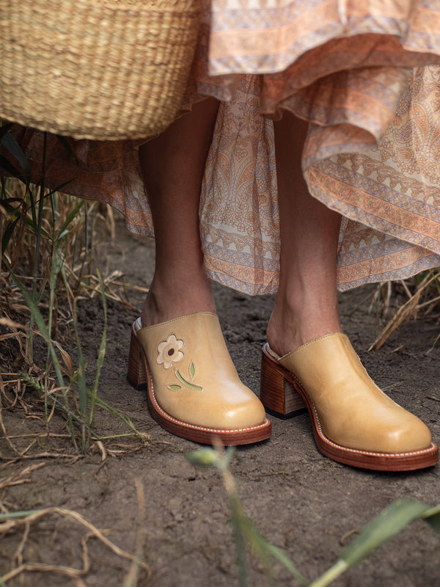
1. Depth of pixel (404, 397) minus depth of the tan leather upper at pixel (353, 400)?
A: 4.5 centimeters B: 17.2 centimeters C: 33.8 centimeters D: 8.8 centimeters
B
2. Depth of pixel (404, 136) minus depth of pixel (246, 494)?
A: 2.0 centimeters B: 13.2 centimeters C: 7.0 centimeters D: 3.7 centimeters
B
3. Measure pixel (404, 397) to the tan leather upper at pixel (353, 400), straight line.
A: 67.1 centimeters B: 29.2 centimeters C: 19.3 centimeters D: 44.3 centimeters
C
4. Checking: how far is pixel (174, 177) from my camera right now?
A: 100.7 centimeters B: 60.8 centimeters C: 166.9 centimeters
A
